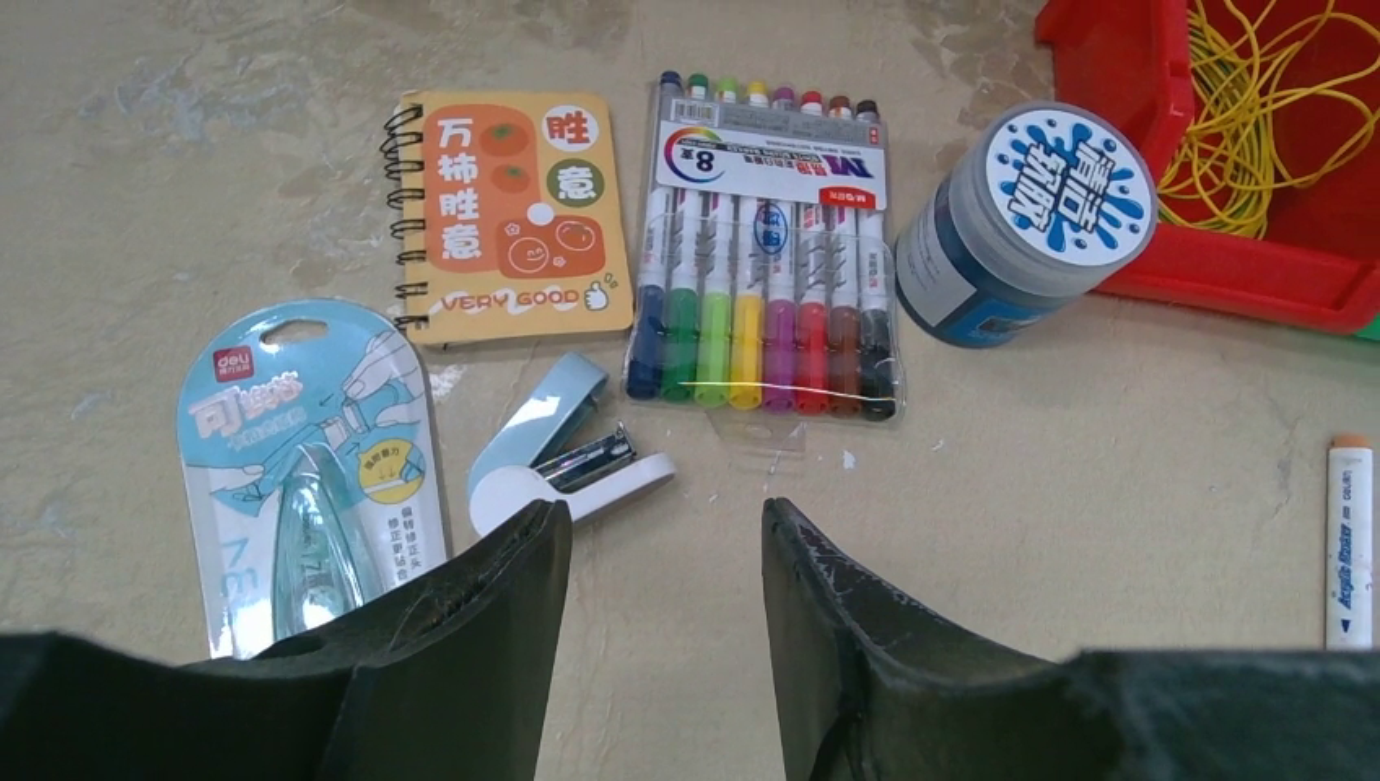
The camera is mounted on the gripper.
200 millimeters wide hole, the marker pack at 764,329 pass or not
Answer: yes
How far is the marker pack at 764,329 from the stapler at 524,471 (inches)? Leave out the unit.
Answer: 4
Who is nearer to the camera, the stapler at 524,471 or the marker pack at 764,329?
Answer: stapler
